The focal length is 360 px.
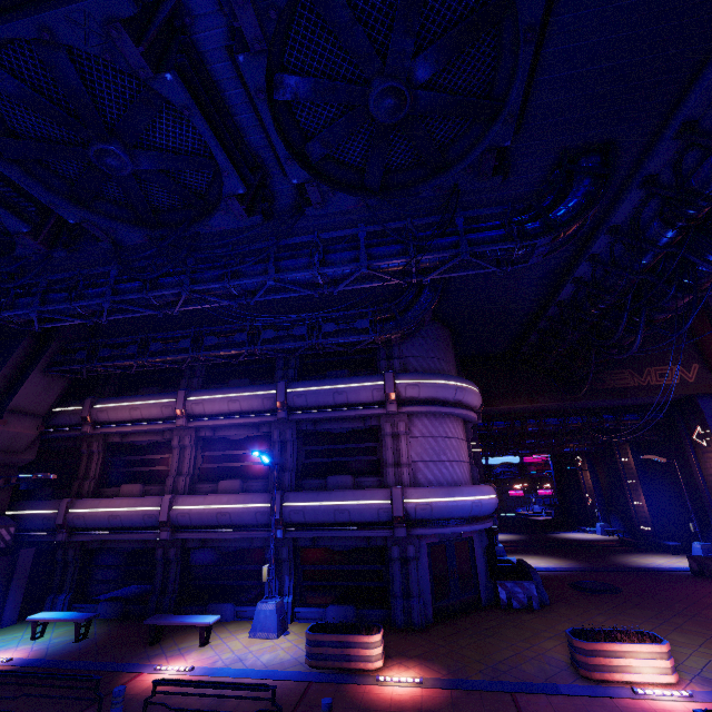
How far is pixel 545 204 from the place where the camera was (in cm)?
928

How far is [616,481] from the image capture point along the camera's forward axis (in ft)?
105

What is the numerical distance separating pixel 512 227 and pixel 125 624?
1962cm

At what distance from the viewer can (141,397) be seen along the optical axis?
56.4ft

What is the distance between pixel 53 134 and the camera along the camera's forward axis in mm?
7633

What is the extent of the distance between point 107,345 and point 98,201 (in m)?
8.45

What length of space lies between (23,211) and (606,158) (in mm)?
15407

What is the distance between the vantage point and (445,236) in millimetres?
9547

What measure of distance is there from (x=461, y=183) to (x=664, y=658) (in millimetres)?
12635

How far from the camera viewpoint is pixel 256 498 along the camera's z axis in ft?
47.8

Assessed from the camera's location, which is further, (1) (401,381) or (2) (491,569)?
(2) (491,569)

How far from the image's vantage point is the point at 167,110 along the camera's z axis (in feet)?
23.9

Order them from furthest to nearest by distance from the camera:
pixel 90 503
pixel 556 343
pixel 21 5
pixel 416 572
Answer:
pixel 556 343, pixel 90 503, pixel 416 572, pixel 21 5

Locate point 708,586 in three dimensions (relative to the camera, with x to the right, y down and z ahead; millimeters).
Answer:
(16088, 10547, 16266)

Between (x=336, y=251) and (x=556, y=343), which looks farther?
(x=556, y=343)

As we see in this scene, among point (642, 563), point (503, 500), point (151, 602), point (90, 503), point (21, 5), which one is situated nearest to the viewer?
point (21, 5)

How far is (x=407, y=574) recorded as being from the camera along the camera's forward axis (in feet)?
44.1

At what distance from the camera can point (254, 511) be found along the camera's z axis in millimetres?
14312

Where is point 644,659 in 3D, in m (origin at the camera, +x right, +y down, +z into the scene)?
(7.13, 7.49, 8.80)

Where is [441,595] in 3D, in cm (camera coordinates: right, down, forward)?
(330, 929, 1379)

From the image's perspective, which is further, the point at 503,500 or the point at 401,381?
the point at 503,500

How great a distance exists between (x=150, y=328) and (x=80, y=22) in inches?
575

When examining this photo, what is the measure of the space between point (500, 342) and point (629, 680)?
50.9 ft
